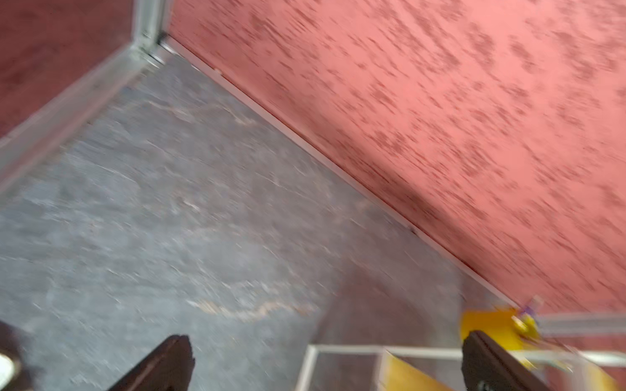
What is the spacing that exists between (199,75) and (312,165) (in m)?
0.242

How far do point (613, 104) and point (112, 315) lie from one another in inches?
25.79

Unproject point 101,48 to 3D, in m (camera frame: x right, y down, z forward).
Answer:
(-0.302, -0.199, 0.415)

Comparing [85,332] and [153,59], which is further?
[153,59]

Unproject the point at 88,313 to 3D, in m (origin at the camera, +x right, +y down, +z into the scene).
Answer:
(-0.238, 0.117, 0.317)

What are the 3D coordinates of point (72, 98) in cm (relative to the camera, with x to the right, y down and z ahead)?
(-32.3, -12.4, 39.4)

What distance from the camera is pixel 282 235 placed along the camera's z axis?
466 millimetres

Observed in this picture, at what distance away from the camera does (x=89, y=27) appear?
0.371m

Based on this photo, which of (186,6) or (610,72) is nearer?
(610,72)

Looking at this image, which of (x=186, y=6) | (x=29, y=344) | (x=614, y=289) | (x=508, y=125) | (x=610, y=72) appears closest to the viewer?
(x=29, y=344)

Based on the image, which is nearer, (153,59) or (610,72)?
(610,72)

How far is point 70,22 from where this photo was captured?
0.338 metres

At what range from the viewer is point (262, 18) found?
1.403 ft

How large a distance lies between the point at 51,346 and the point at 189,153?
250 millimetres

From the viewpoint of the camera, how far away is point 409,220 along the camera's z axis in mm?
652

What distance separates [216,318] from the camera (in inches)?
14.79

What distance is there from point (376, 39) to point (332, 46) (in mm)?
68

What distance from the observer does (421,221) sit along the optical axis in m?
0.674

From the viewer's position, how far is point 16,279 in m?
0.298

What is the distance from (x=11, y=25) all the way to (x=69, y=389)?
33.3cm

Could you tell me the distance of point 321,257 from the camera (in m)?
0.492

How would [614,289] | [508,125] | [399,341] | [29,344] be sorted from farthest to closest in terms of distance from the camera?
1. [614,289]
2. [399,341]
3. [508,125]
4. [29,344]
